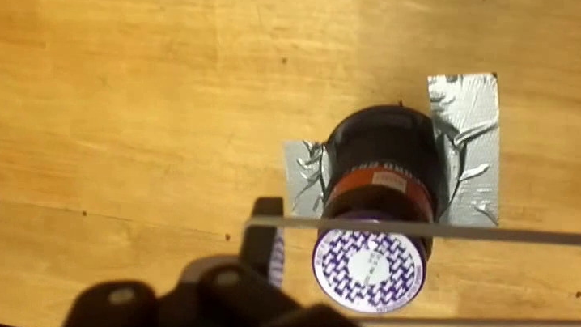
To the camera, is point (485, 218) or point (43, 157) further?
point (43, 157)

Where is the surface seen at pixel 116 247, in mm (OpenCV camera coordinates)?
(-159, 76, 561)

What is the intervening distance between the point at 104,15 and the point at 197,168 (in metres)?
0.14

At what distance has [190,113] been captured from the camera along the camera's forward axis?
48.6 centimetres

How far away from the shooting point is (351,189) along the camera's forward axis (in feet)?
1.19

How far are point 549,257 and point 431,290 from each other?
10.1 centimetres

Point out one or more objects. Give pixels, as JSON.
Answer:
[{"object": "pale elastic rubber", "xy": [498, 235]}]

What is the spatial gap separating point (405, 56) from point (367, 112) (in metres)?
0.05

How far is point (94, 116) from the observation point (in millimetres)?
507

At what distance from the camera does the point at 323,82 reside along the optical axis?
0.45 meters

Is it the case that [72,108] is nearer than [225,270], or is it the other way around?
[225,270]

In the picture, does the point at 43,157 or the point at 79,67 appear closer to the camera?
the point at 79,67

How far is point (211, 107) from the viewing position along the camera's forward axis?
47.9cm

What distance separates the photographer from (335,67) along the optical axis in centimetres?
44.0

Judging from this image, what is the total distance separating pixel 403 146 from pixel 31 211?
14.07 inches

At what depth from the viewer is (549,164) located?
0.43m

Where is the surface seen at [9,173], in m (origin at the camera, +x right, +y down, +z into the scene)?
(-0.251, 0.008, 0.553)

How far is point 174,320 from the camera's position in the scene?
11.4cm
